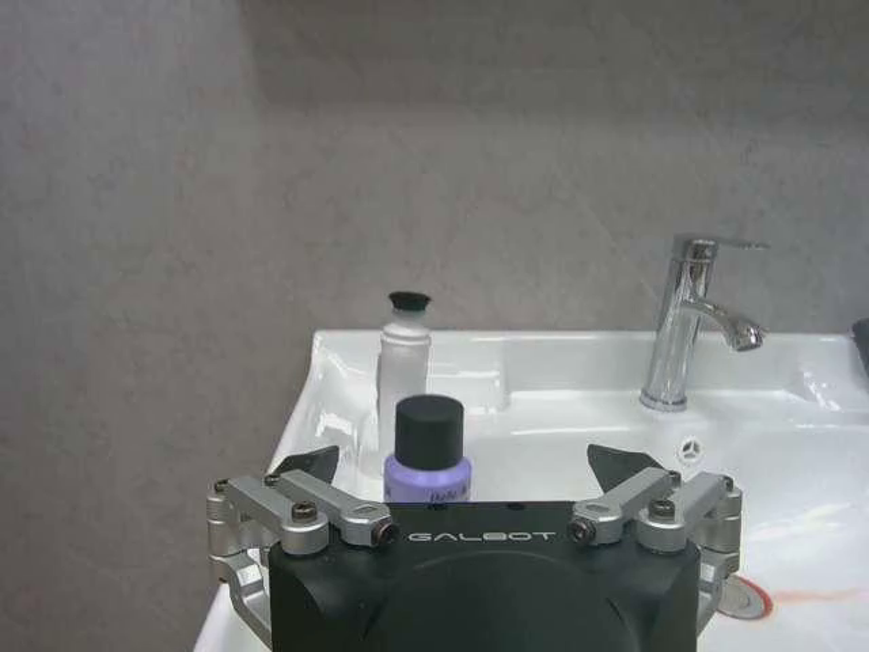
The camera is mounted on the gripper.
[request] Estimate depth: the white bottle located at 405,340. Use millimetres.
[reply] The white bottle located at 405,340 sits 394 millimetres from the camera.
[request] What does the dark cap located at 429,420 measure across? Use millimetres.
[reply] The physical width of the dark cap located at 429,420 comes out to 32 millimetres.
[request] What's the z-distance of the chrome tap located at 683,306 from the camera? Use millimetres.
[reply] Looking through the camera, the chrome tap located at 683,306 is about 543 millimetres away.
